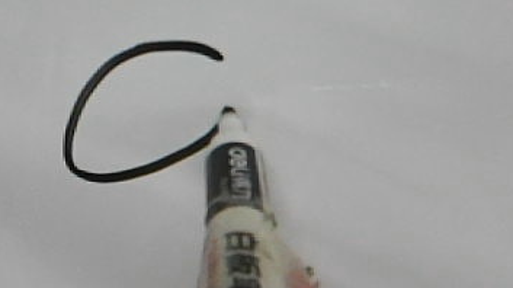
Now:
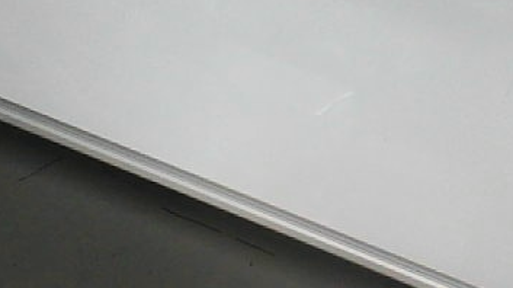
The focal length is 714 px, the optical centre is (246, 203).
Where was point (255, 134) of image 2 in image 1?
out of view
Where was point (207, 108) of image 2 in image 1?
out of view
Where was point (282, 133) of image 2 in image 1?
out of view
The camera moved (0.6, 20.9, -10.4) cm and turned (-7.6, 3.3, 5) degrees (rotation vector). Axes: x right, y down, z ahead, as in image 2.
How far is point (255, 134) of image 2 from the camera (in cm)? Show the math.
Match in image 1: out of view, so can't triangulate
Depth ≈ 44.3 cm
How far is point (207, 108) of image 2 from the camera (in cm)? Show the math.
Match in image 1: out of view, so can't triangulate
Depth ≈ 44.4 cm
